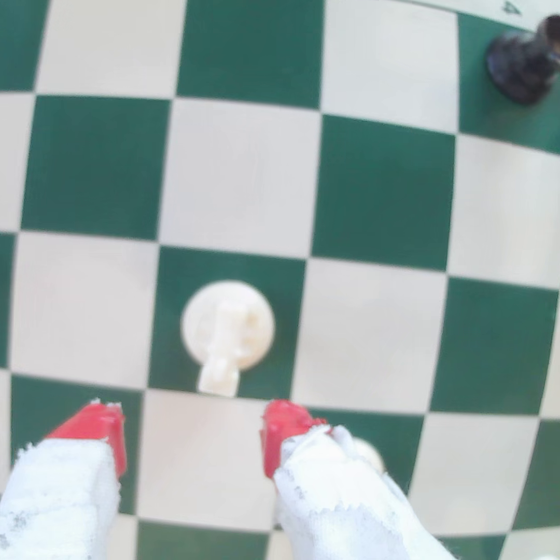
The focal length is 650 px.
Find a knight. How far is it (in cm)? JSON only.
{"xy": [227, 332], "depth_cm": 14.0}
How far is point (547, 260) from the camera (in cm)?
15.5
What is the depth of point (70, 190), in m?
0.161
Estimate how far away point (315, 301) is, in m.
0.160
